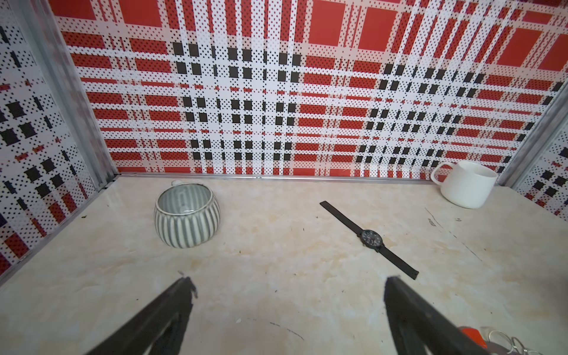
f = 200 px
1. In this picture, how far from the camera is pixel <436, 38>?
Looks like 0.454 m.
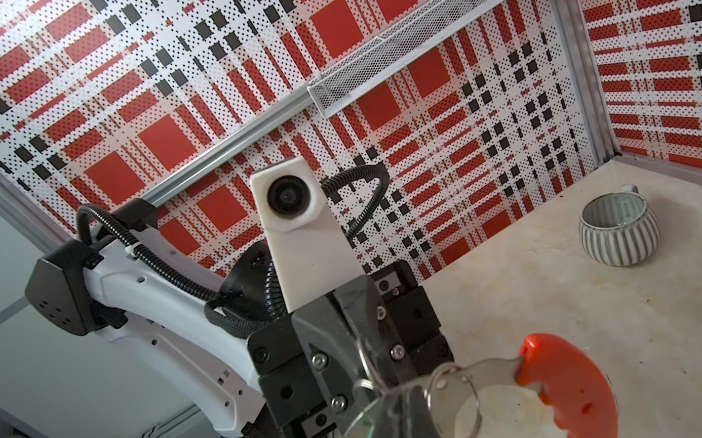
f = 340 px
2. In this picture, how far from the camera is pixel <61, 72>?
Looks like 0.631 m.
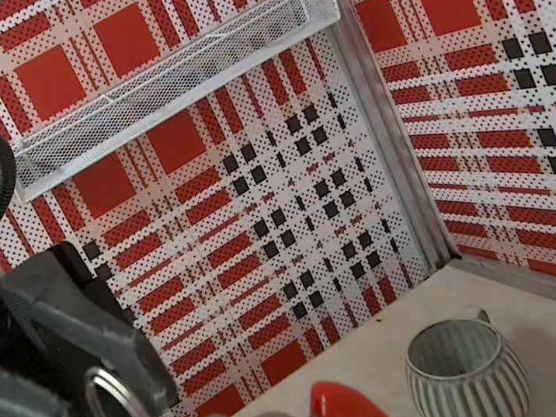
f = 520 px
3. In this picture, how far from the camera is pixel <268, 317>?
Looks like 0.806 m.
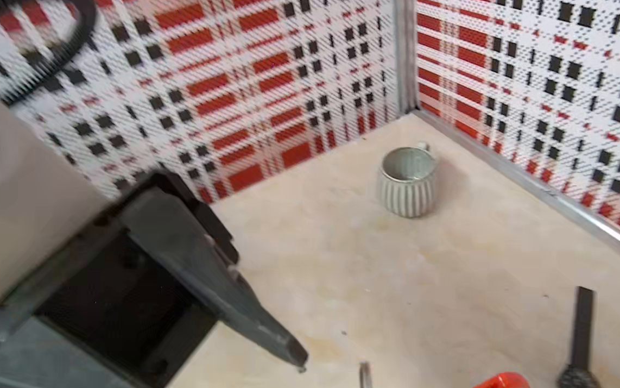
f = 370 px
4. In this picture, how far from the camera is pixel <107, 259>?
Looks like 0.151 m.
